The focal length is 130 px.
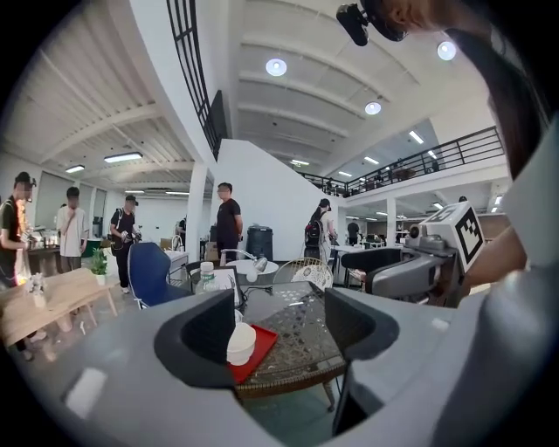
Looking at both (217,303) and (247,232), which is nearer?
(217,303)

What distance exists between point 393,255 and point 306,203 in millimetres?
3909

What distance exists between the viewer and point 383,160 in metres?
4.598

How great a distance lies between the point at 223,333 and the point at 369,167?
7337 mm

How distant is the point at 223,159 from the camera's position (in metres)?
3.444

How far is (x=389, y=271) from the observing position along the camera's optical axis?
0.095 metres

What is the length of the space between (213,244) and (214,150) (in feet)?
9.478

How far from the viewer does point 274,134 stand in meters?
5.190

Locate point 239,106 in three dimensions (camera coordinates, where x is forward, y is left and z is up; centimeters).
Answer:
(380.7, 155.4, 437.6)

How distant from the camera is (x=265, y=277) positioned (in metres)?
1.138

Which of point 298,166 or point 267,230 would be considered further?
point 298,166

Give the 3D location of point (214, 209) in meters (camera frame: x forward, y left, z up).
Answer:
(3.284, 1.794, 0.412)

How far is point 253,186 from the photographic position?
11.624 feet

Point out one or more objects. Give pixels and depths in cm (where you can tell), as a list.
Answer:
- tray (260, 348)
- cup (240, 343): 24.4 cm

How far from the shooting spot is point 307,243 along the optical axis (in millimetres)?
2172

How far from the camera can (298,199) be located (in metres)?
3.895

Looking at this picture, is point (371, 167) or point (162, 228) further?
point (371, 167)

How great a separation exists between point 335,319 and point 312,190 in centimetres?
423.8
